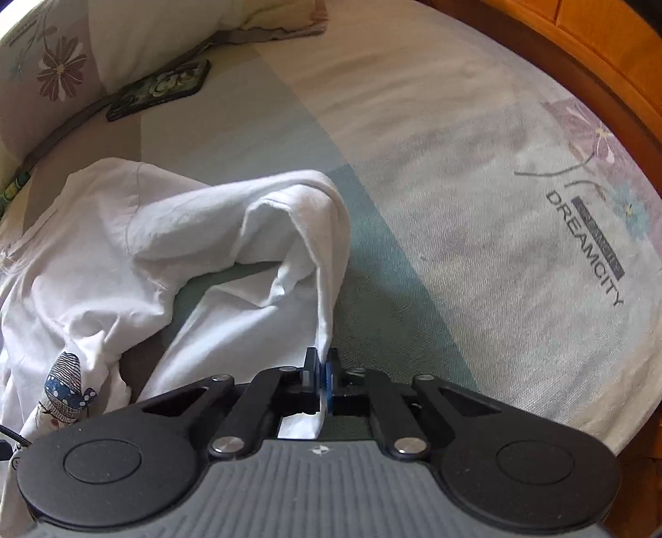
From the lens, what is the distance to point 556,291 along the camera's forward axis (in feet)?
0.514

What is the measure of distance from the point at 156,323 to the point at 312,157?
16.8cm

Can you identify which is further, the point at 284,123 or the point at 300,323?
the point at 284,123

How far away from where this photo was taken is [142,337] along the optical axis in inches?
7.30

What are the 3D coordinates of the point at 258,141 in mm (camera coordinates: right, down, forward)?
(-54, -124, 245)

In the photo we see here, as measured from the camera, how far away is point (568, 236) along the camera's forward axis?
0.545 feet

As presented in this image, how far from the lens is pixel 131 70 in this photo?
304 mm

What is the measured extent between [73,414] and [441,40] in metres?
0.526

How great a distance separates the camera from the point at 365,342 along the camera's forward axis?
0.171 m

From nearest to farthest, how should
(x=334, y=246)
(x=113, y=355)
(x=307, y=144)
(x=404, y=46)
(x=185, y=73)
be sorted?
(x=334, y=246) < (x=113, y=355) < (x=307, y=144) < (x=404, y=46) < (x=185, y=73)

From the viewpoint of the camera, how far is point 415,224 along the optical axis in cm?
19.0

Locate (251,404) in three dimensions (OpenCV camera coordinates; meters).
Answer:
(-0.018, 0.031, 0.073)

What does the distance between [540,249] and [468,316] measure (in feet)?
0.245

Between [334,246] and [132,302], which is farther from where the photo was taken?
[132,302]

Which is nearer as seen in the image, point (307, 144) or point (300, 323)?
point (300, 323)

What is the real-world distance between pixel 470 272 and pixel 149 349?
218mm

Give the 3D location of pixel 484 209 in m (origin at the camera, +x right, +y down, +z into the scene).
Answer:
(0.112, -0.051, 0.185)

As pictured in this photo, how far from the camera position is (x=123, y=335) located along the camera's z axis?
0.180 metres

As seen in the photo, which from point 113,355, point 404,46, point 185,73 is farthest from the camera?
point 185,73

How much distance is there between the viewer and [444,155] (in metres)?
0.206

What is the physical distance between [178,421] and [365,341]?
0.124 m

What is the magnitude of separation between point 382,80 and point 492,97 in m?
0.111

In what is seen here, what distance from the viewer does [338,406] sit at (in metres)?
0.092
